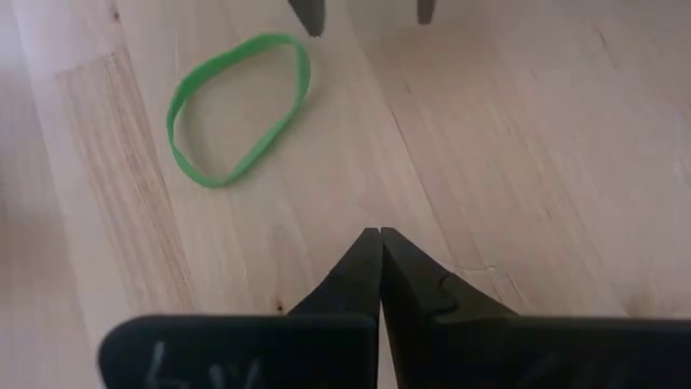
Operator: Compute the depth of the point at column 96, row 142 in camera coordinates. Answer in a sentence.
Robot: The camera is separated from the point at column 96, row 142 by 145 mm.
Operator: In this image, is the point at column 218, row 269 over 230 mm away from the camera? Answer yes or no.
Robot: No
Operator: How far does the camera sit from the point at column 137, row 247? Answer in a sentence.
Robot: The z-distance from the camera to the point at column 137, row 247 is 135 mm.
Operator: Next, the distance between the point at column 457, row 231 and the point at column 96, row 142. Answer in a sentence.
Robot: The direct distance between the point at column 457, row 231 and the point at column 96, row 142 works out to 149 mm.
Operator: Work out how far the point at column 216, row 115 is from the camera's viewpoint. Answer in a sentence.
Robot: From the lens, the point at column 216, row 115 is about 141 mm away.
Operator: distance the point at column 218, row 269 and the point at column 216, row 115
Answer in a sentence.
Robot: Measured point to point, the point at column 218, row 269 and the point at column 216, row 115 are 61 mm apart.
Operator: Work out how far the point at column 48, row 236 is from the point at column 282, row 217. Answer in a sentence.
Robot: Between the point at column 48, row 236 and the point at column 282, row 217, the distance is 97 mm.
